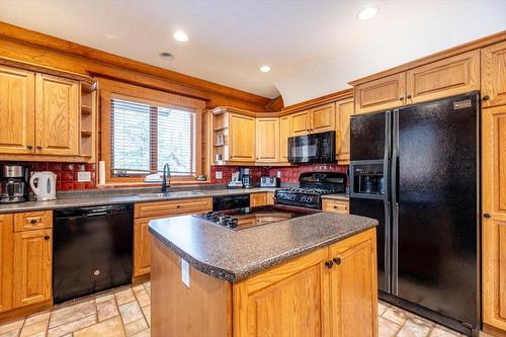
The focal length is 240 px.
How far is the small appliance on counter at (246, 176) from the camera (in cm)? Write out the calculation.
Opposite edges: (245, 167), (246, 188)
Real size ≈ 38.3 cm
Size in the image = sqrt((246 - 245)^2 + (188 - 167)^2) = 21 px
Distance = focal length * real size / size in the image = 240 * 38.3 / 21 = 437.7 cm
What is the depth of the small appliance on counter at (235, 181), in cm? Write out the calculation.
Opposite edges: (235, 172), (234, 188)
Real size ≈ 28.0 cm
Size in the image = sqrt((235 - 234)^2 + (188 - 172)^2) = 16 px
Distance = focal length * real size / size in the image = 240 * 28.0 / 16 = 420.0 cm
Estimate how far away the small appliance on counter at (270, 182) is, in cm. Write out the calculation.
Opposite edges: (259, 182), (279, 182)
Real size ≈ 34.9 cm
Size in the image = 279 - 259 = 20 px
Distance = focal length * real size / size in the image = 240 * 34.9 / 20 = 418.8 cm
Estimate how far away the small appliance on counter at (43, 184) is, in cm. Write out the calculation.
Opposite edges: (43, 171), (43, 200)
Real size ≈ 30.2 cm
Size in the image = 200 - 171 = 29 px
Distance = focal length * real size / size in the image = 240 * 30.2 / 29 = 249.9 cm
